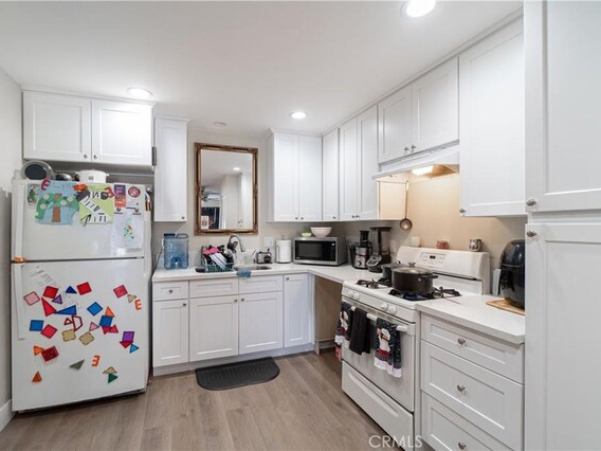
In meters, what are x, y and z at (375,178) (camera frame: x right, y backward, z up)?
(0.62, -2.42, 0.40)

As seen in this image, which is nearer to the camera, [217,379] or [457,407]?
[457,407]

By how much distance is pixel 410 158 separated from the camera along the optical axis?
2.20 meters

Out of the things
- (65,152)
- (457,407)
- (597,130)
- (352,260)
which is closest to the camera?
(597,130)

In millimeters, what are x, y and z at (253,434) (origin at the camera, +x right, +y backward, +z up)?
(-310, -1840, -1360)

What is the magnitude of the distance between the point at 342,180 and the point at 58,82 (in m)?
2.52

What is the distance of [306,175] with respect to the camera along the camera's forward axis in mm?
3368

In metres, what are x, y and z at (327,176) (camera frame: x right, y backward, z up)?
(0.31, -3.32, 0.57)

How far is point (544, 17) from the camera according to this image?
1.13 meters

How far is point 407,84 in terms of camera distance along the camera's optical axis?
217 centimetres

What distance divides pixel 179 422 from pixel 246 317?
988 millimetres

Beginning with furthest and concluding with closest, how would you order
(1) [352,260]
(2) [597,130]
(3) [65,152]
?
(1) [352,260], (3) [65,152], (2) [597,130]

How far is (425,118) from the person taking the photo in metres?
2.02

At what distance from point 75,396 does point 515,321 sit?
282cm

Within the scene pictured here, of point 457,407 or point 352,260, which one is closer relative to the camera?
point 457,407

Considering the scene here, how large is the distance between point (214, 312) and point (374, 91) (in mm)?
2382

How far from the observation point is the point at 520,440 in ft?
3.95

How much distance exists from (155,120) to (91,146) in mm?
690

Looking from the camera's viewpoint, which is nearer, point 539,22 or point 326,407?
point 539,22

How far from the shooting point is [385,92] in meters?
2.35

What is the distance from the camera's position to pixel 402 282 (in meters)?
1.83

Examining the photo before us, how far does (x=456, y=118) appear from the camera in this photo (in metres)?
1.82

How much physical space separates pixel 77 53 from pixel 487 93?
247 centimetres
